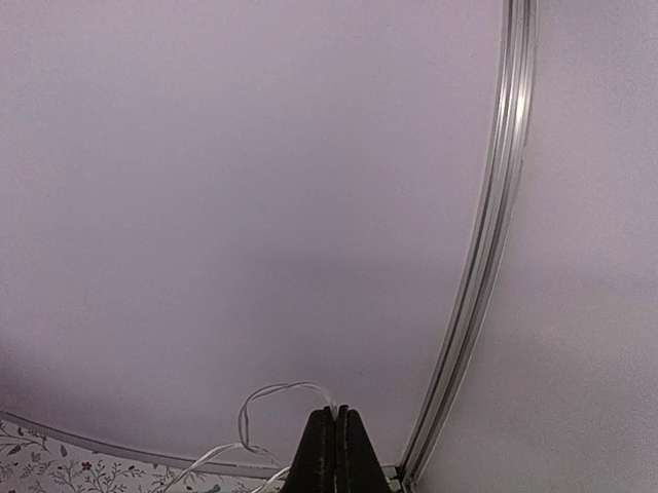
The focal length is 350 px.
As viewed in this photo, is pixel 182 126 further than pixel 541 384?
Yes

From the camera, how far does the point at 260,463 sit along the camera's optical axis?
49.6 cm

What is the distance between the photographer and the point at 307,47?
0.322 m

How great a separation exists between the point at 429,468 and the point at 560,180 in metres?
0.472

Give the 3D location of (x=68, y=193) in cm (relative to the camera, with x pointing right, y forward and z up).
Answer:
(-31.4, 33.5, 6.1)

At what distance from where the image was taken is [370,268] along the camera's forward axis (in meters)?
0.408

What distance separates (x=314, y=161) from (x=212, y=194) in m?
0.114

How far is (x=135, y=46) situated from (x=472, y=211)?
431mm

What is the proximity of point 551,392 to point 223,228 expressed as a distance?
0.379 m

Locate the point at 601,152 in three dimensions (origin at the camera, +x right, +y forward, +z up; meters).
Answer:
(0.234, 0.233, 0.079)

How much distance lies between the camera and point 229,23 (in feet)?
0.994

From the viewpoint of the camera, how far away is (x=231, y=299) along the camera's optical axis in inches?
15.76

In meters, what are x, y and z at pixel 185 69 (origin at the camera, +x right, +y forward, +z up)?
(-0.151, 0.313, 0.183)

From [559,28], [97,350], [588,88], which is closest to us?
[588,88]

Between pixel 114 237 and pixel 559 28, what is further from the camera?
pixel 114 237

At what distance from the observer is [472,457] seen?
37.1 cm

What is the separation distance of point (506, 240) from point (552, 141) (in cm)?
13.0

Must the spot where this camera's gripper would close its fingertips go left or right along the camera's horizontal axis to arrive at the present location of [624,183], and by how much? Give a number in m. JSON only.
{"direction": "right", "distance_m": 0.234}

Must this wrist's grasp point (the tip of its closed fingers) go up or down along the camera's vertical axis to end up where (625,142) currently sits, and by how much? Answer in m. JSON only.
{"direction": "up", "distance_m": 0.135}

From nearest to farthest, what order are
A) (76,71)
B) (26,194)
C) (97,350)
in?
(76,71) < (26,194) < (97,350)

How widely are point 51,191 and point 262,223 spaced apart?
0.273m

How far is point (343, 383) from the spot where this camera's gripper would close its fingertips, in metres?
0.391

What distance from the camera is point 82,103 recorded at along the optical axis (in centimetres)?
30.5

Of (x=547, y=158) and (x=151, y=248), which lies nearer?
(x=547, y=158)

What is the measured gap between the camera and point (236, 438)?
1.560ft

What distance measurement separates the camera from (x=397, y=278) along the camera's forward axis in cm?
41.6

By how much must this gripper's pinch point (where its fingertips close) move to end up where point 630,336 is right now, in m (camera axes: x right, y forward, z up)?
(0.226, 0.098, -0.017)
